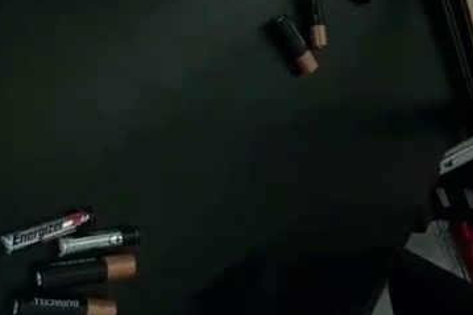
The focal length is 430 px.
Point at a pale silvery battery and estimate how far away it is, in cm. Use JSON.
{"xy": [119, 236], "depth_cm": 23.5}
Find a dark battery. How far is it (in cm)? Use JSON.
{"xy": [95, 269], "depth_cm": 22.3}
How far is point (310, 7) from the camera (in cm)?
34.7
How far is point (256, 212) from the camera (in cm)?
32.0
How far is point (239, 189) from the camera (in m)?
0.31
